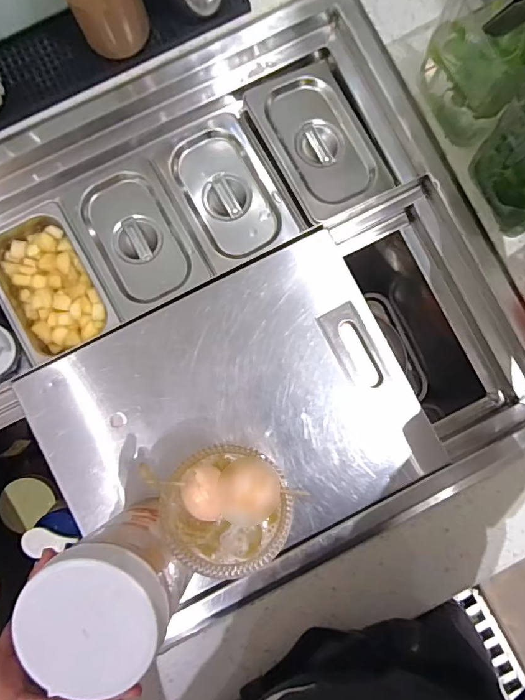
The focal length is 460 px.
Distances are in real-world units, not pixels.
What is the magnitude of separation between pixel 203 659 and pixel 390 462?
0.864 ft

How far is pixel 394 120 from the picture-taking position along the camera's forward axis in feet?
1.631

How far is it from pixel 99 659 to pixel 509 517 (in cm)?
38.0

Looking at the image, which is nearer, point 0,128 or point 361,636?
point 361,636

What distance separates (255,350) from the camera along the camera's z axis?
0.466m

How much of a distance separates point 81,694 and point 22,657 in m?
0.044

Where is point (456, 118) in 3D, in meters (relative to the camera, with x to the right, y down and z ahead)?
(0.201, -0.239, 0.485)

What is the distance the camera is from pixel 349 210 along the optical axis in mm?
490

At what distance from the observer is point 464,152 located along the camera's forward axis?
1.568 feet

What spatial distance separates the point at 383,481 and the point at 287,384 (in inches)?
5.31

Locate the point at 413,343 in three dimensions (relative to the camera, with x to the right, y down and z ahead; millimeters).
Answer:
(222, -8, 667)

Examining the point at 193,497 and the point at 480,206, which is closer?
the point at 193,497

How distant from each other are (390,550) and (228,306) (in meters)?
0.291

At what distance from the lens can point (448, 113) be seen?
0.487 metres

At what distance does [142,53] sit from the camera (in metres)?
0.497

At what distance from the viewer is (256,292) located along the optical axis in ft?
1.540

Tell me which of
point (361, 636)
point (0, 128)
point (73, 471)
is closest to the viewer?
point (361, 636)

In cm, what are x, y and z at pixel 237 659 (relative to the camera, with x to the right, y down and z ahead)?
(-2.4, 30.0, 43.2)

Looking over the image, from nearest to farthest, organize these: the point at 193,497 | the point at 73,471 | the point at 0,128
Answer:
the point at 193,497 < the point at 73,471 < the point at 0,128

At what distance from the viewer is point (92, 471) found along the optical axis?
451 millimetres

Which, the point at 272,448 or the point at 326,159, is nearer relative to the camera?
the point at 272,448

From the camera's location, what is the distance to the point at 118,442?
454 millimetres

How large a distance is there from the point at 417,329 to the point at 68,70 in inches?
20.51
